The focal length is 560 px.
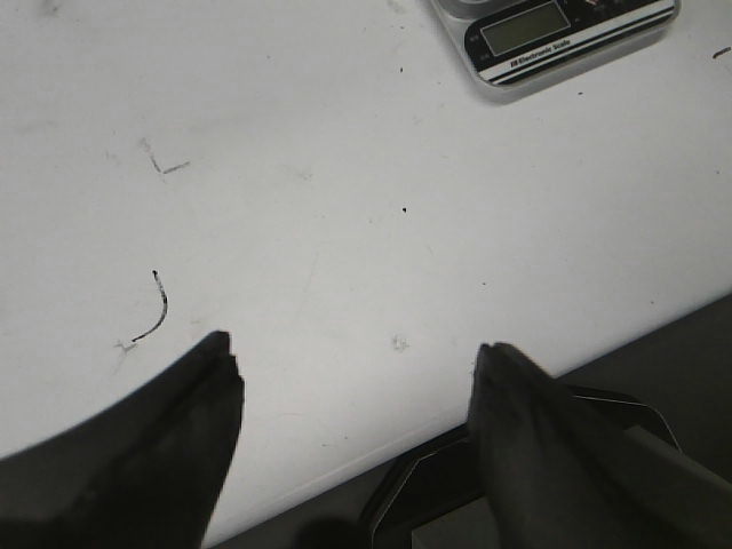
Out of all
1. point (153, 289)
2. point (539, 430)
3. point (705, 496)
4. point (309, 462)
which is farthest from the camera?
point (153, 289)

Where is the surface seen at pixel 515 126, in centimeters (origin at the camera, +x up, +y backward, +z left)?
(7.8, -35.7, -9.4)

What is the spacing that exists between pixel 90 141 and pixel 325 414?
221 millimetres

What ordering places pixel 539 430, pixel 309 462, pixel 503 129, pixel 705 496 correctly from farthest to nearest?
pixel 503 129, pixel 309 462, pixel 539 430, pixel 705 496

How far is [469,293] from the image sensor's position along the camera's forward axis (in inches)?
12.89

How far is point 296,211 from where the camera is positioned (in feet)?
1.117

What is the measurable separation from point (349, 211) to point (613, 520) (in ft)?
0.916

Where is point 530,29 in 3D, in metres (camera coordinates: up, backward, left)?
(0.137, -0.352, -0.102)

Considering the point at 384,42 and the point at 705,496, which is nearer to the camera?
the point at 705,496

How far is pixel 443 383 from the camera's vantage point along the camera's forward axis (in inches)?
12.33

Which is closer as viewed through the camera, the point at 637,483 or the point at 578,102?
the point at 637,483

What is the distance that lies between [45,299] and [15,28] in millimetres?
187

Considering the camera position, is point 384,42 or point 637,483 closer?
point 637,483

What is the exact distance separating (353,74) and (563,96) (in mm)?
136

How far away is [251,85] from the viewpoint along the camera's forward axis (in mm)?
363

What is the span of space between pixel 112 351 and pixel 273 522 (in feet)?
0.421

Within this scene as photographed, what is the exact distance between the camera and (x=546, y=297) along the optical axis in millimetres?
327

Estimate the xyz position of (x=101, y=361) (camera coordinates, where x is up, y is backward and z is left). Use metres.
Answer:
(-0.063, -0.315, 0.148)

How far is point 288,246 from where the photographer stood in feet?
1.097

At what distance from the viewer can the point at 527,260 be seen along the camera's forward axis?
333mm

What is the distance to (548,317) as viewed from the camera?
324 mm

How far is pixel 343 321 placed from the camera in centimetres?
32.2

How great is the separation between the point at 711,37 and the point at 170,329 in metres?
0.393
